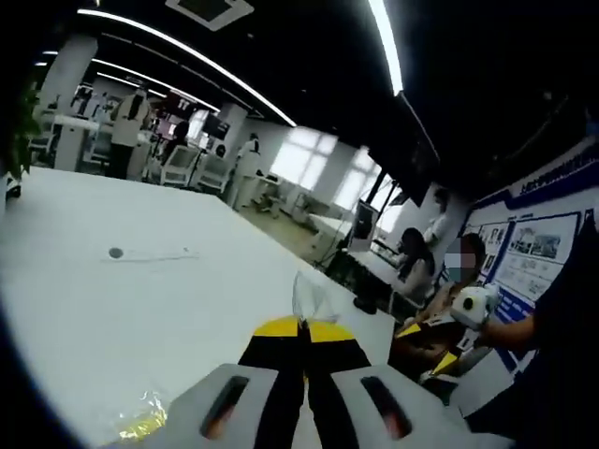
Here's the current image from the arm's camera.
**Question:** For this image, determine the depth of the surface at (x=270, y=169). (Unit: m)
**Answer:** 5.5

**Question:** Could you estimate how much farther the surface at (x=294, y=204) is from the camera than the surface at (x=394, y=74), in m?
**Answer:** 3.6

**Question:** please estimate depth for the surface at (x=369, y=170)
(Unit: m)
**Answer:** 4.6

